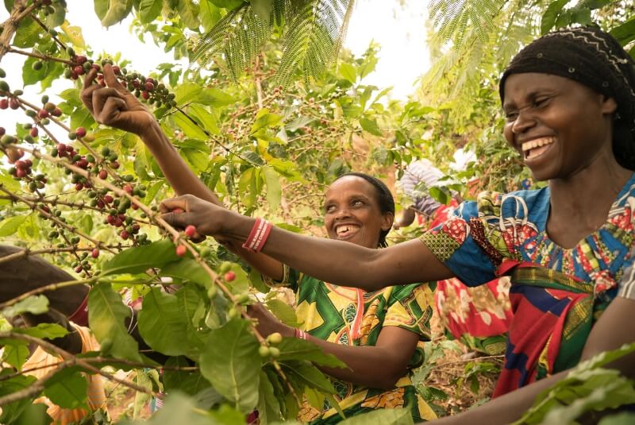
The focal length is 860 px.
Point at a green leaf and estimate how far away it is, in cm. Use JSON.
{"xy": [233, 364], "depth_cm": 124.8}
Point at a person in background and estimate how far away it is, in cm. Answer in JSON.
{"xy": [452, 295], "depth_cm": 317.0}
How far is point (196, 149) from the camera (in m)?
2.00
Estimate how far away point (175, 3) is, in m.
1.82
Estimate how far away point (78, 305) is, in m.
1.71
